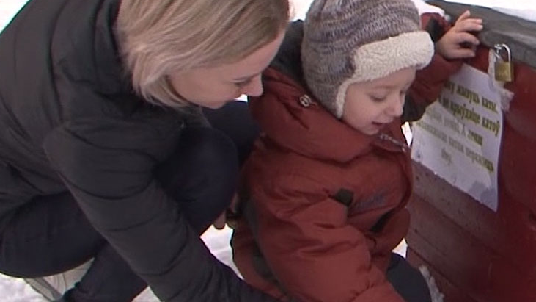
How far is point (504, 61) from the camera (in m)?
2.301
